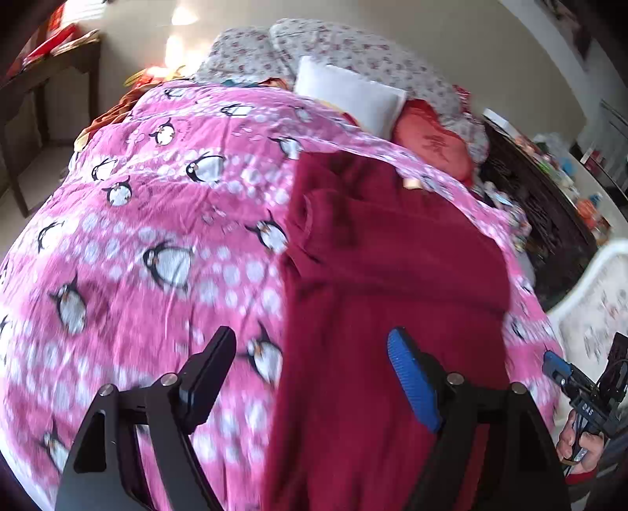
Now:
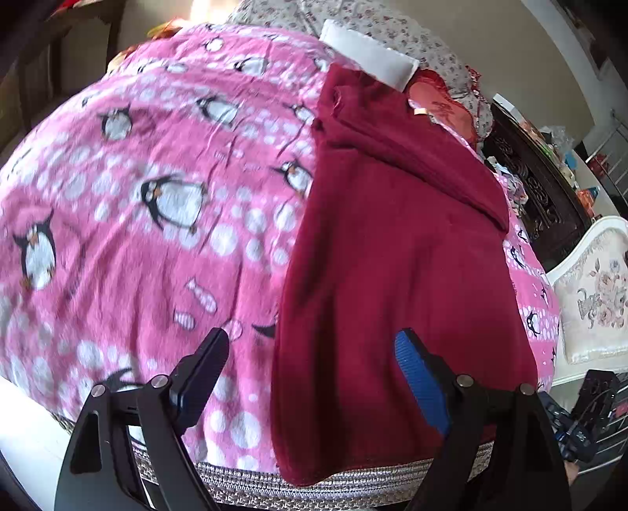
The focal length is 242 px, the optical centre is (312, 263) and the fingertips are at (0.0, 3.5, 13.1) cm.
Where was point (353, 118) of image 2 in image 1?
[327, 249]
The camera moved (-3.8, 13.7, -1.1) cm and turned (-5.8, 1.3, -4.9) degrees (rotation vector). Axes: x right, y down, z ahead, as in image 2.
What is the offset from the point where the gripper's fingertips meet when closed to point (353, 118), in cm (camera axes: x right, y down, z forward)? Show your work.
Match in image 1: (327, 249)
Lens distortion: too large to triangulate
Depth by eye ~ 24.8 cm
Right of the camera ~ 4.9 cm
Down from the camera ~ -17.4 cm
Offset = (right, down, depth) - fingertips = (4.9, -17.4, 24.8) - (0.0, 3.5, 13.1) = (4.9, -20.9, 11.7) cm
Is that point where the fingertips would close? no
